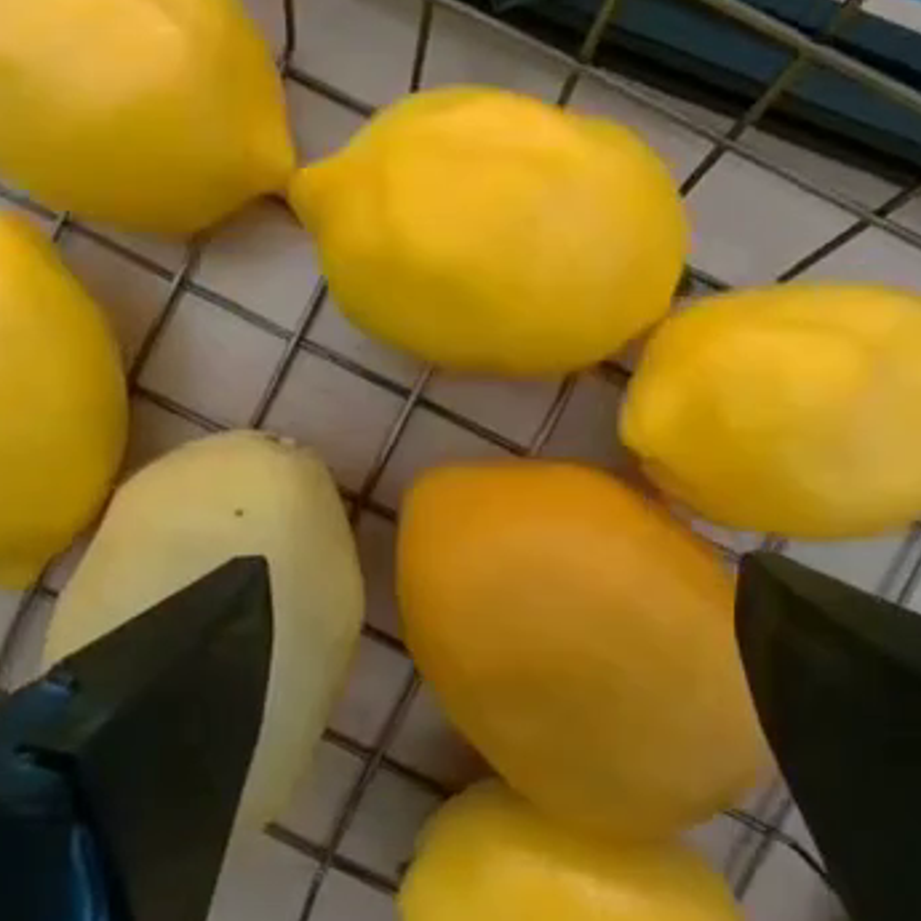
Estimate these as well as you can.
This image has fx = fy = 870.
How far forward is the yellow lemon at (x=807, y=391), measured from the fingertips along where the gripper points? 37 mm
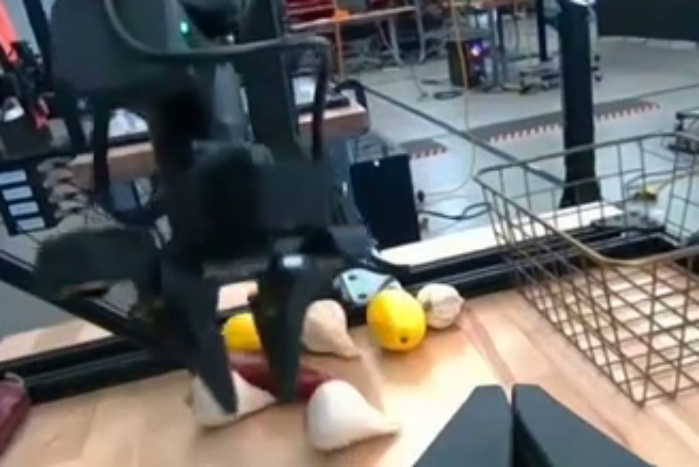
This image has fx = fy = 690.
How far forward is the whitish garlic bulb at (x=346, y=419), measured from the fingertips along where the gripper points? 336 mm
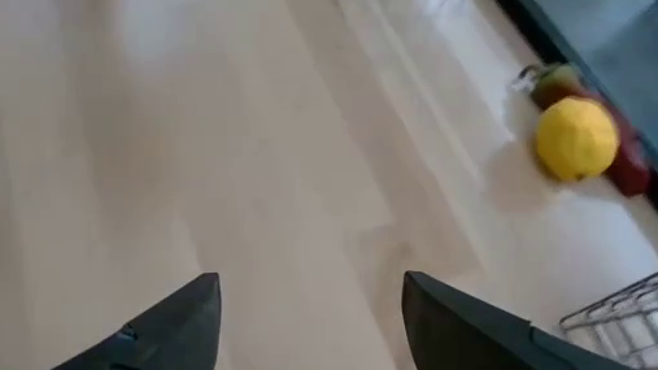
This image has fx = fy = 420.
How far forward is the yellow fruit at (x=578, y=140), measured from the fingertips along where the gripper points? 222 mm
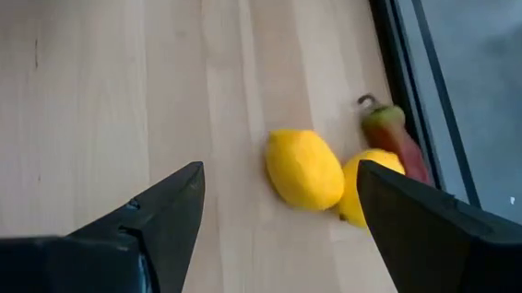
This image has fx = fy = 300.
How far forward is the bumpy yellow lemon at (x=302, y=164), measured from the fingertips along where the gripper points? 94 mm
